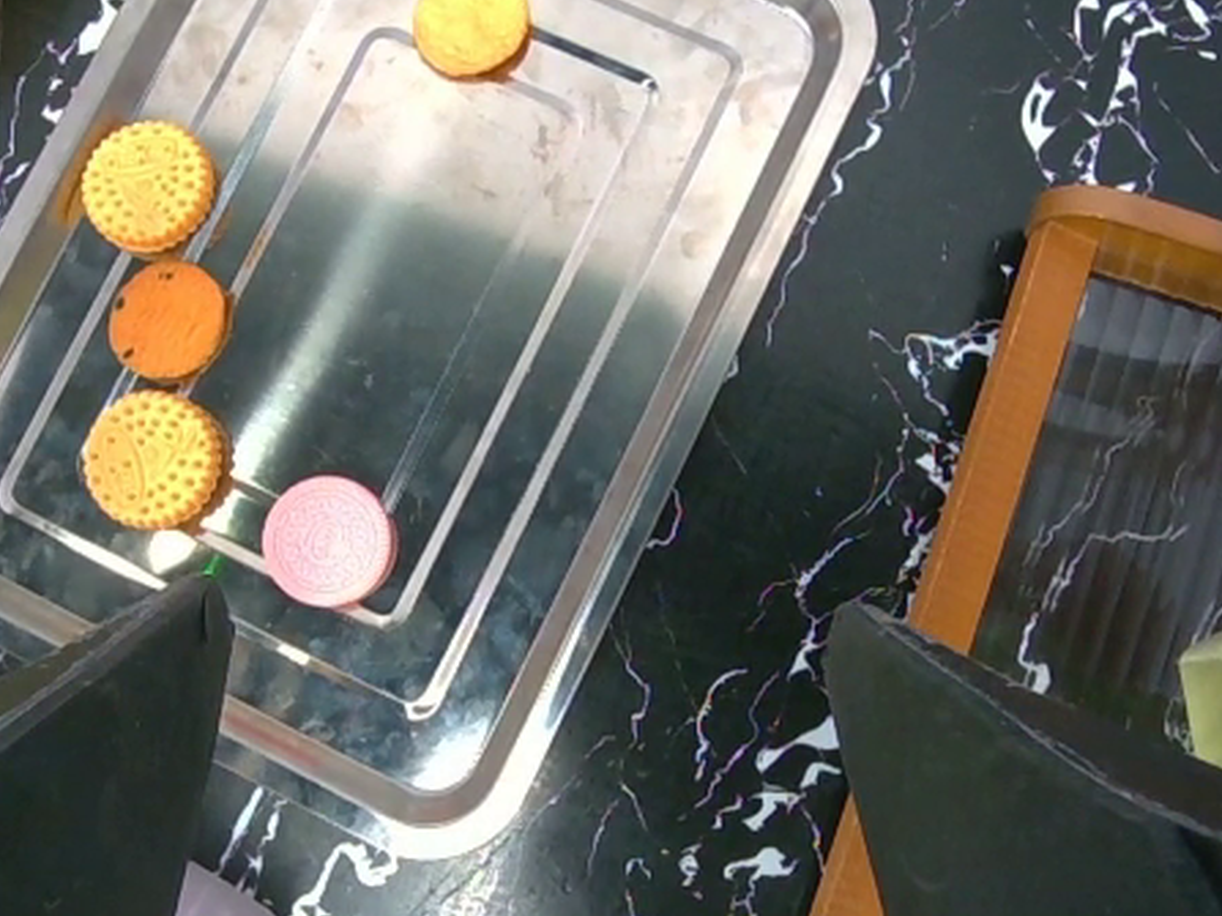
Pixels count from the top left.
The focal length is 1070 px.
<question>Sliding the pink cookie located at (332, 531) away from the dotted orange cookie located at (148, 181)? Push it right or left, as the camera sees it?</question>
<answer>right</answer>
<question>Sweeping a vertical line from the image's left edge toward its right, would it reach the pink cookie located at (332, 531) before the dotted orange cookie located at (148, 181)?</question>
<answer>no</answer>
